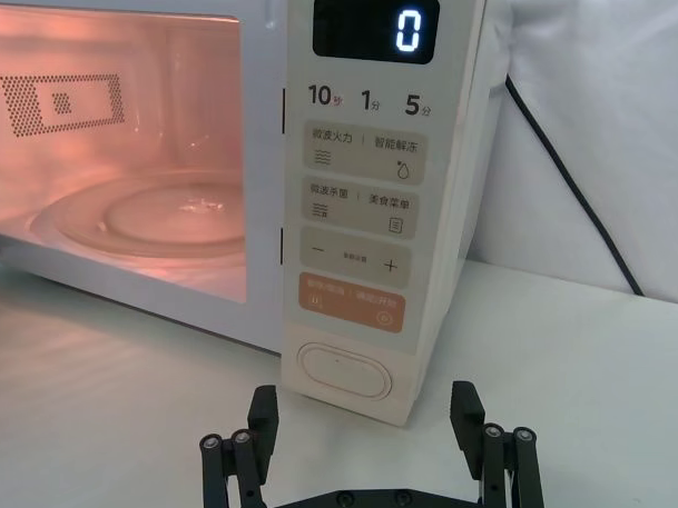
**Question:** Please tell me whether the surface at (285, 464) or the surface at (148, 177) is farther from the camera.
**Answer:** the surface at (148, 177)

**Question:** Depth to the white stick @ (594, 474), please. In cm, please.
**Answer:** white stick not found

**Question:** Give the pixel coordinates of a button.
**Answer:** (344, 372)

